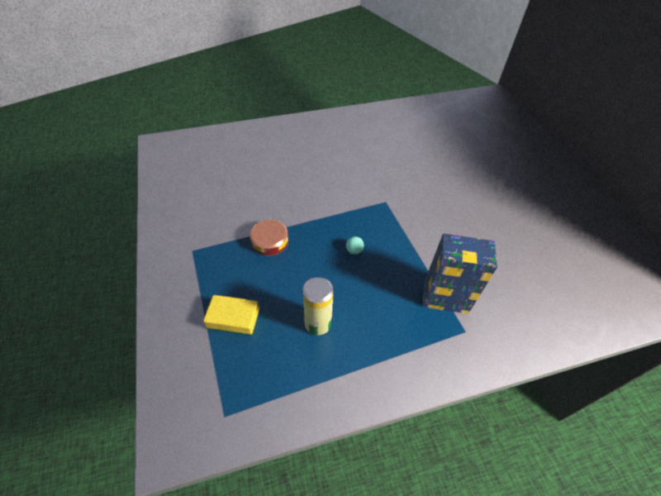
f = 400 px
Is the ball at (354, 245) more distant from the camera than 37 cm? (Y/N) Y.
The can at (317, 305) and point (40, 451): which one is nearer to the camera? The can at (317, 305).
What's the z-distance of the box at (458, 273) from the camera in centimeters? Round it. 73 cm.
